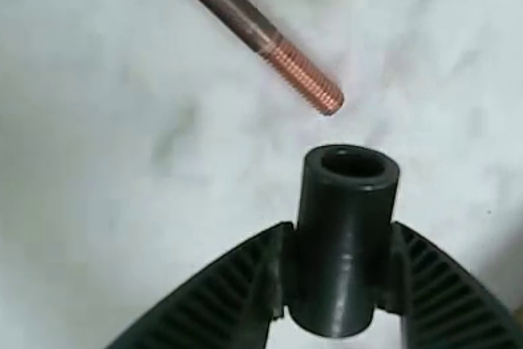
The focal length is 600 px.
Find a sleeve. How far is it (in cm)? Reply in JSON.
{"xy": [348, 194], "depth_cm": 11.9}
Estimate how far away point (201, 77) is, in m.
0.191
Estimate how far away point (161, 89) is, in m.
0.193
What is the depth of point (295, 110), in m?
0.194
